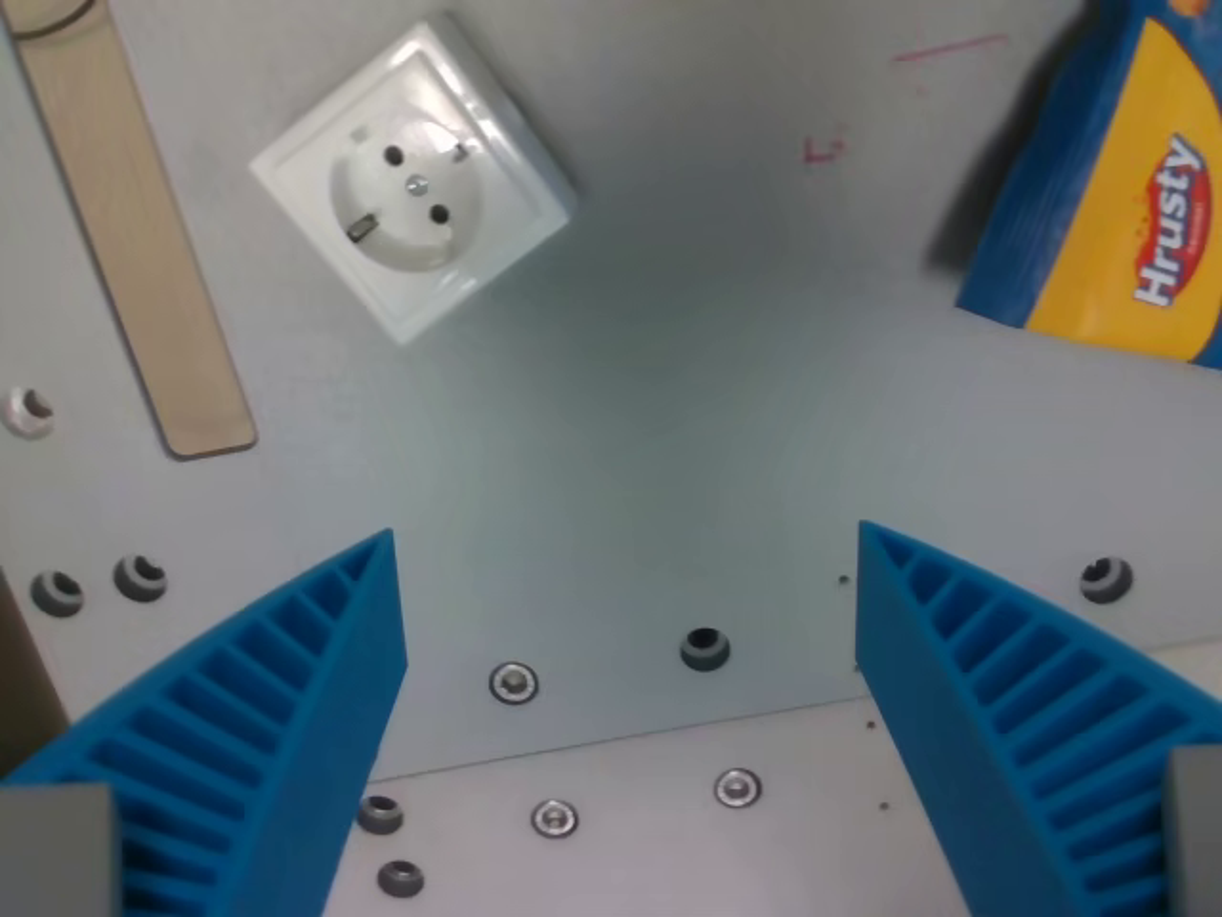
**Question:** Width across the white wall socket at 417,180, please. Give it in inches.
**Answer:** 2.7in.

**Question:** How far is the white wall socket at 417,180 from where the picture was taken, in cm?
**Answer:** 31.6cm.

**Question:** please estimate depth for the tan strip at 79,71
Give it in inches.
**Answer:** 13.3in.

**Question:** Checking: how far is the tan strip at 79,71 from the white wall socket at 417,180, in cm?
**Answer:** 11.0cm.

